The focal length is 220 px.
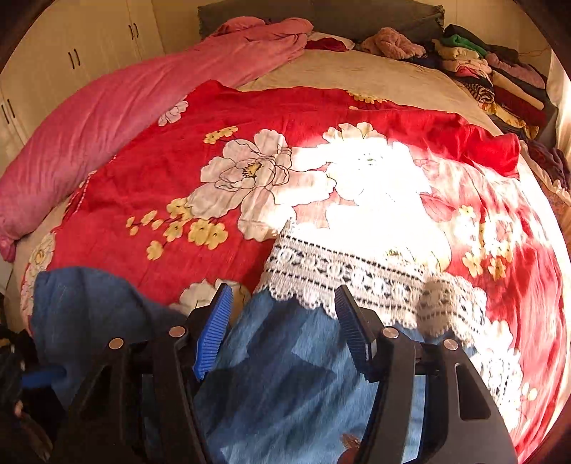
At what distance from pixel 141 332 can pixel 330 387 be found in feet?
0.471

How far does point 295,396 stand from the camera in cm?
10.0

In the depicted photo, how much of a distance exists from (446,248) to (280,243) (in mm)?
168

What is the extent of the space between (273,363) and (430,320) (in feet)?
0.378

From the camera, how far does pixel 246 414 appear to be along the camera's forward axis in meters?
0.090

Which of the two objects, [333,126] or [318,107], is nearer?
[333,126]

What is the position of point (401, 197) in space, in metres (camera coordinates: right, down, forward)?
(0.129, -0.041, 0.213)

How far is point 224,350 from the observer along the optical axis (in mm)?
119

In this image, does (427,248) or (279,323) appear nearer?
(279,323)

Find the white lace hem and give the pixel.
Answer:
(357, 282)

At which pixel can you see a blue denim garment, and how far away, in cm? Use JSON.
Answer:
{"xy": [285, 374], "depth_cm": 10.9}

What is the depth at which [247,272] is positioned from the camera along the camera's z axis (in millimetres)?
178

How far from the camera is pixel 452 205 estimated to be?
0.684 ft

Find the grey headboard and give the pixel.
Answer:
(321, 14)

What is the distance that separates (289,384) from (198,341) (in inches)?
2.66

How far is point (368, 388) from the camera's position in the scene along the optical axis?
102 millimetres

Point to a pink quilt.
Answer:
(107, 114)

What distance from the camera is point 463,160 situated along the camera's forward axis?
0.257 meters

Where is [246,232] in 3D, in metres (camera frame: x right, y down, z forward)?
(-0.033, -0.003, 0.198)

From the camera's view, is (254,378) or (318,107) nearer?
(254,378)

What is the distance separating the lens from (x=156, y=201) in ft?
0.804
